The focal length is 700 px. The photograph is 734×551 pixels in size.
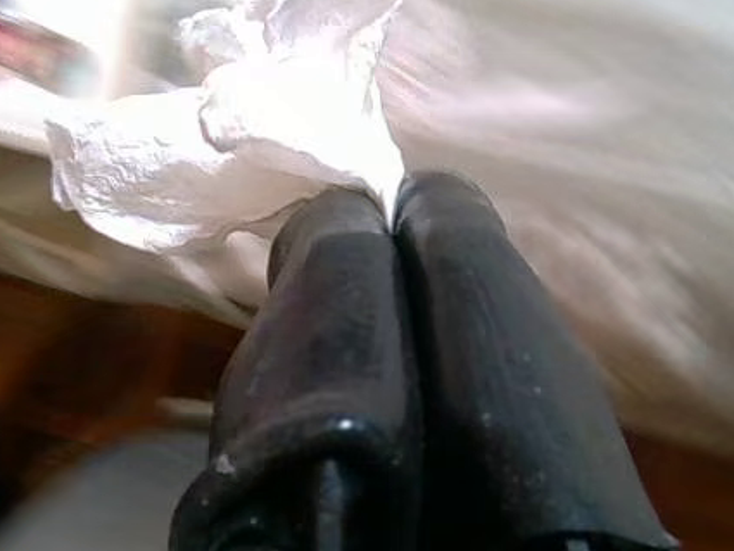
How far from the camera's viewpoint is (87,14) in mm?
214

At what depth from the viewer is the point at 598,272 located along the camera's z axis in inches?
9.97

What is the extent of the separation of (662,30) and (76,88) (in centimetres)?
18.8

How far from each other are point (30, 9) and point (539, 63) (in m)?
0.158

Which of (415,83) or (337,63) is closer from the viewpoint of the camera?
(337,63)

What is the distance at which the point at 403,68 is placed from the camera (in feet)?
0.764

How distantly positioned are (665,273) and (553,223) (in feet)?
0.155

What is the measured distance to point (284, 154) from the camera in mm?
97

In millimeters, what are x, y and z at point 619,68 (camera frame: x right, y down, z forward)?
(83, -69, 235)

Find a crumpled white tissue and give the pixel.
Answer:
(256, 104)

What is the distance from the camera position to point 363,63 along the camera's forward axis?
0.103 m

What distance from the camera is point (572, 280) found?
0.255 metres

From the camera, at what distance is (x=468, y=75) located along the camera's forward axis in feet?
0.766

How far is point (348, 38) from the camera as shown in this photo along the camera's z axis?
0.341 feet

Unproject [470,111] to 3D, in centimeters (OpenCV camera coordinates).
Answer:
(3.4, -5.4, 23.5)

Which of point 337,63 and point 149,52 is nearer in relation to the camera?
point 337,63

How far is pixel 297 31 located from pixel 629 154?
0.165 meters
